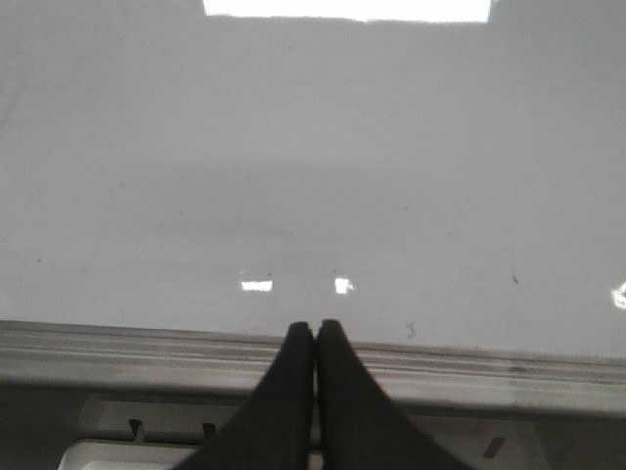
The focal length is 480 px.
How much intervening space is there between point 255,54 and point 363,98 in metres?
0.04

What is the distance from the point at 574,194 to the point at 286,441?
0.15 m

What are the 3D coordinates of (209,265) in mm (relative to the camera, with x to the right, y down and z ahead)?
(-37, 14, 166)

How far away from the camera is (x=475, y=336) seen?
16.9 centimetres

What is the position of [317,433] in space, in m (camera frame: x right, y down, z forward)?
(0.000, 0.039, 0.090)

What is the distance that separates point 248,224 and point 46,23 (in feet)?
0.32

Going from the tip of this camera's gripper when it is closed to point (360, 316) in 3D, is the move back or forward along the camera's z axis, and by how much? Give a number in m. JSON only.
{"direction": "forward", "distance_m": 0.050}

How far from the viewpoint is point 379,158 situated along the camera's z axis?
0.561 feet

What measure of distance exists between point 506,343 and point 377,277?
0.05m

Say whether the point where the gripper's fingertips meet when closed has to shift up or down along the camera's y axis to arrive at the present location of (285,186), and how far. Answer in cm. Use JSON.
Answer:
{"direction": "up", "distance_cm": 4.5}

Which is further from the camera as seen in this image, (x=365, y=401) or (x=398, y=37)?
(x=398, y=37)

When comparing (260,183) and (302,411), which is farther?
(260,183)

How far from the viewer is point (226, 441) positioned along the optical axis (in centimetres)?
6.8

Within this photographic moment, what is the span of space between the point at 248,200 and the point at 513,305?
10.1 centimetres

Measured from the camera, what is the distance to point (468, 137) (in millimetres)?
173

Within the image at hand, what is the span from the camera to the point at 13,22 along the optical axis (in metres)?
0.17

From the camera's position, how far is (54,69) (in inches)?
6.52

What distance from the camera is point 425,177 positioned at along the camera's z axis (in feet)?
0.56

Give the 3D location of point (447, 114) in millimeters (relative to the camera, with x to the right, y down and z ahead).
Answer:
(47, -40, 173)

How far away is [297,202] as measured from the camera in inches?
6.65

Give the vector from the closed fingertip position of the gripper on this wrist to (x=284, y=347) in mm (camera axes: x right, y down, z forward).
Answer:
(-7, -7, -20)

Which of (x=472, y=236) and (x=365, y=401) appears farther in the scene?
(x=472, y=236)

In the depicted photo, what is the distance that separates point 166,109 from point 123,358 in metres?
0.09

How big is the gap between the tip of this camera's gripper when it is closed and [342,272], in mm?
54

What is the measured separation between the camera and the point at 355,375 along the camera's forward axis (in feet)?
0.28
